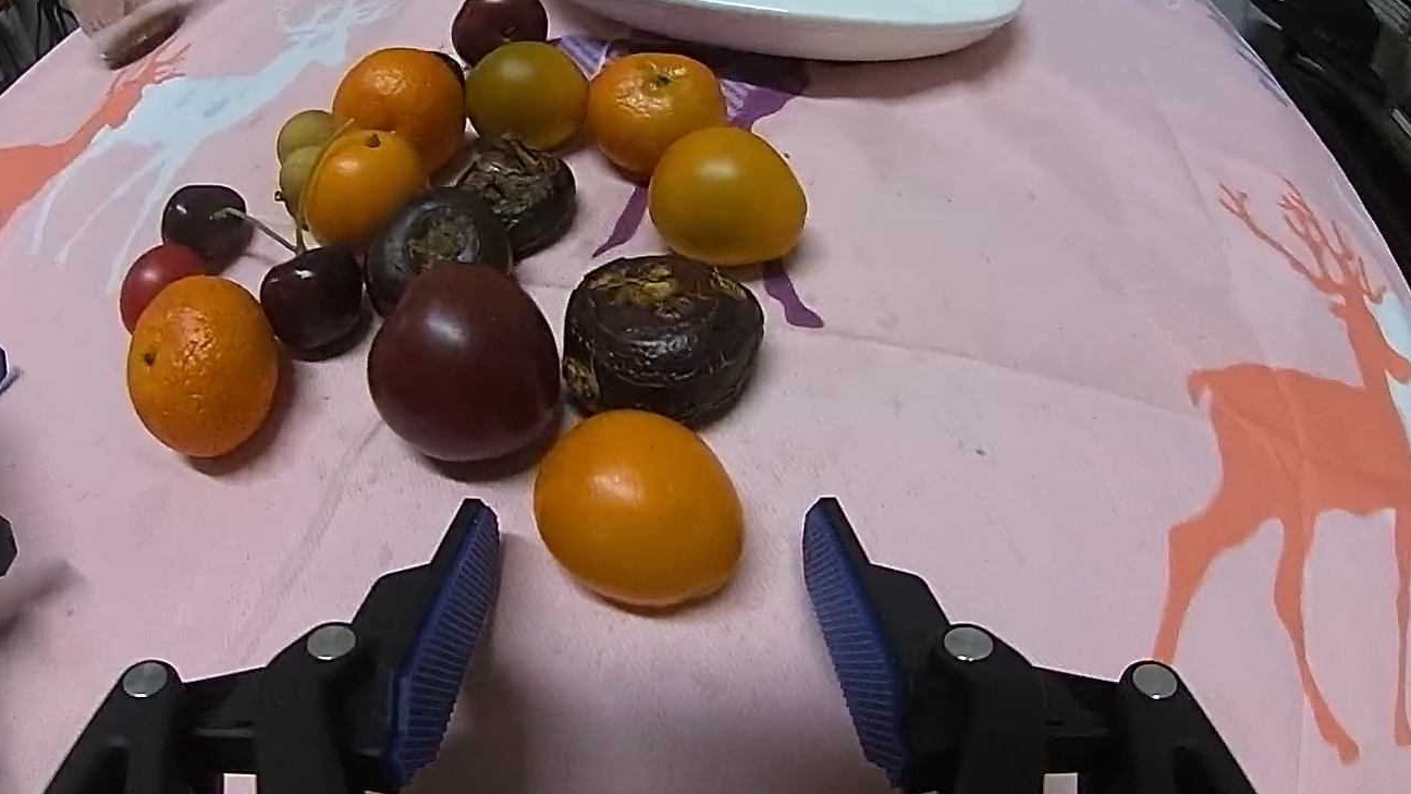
> How wide do my fingers need to spread to hold the small orange fruit in mm?
34
> distance from camera to the small orange fruit in mm?
109
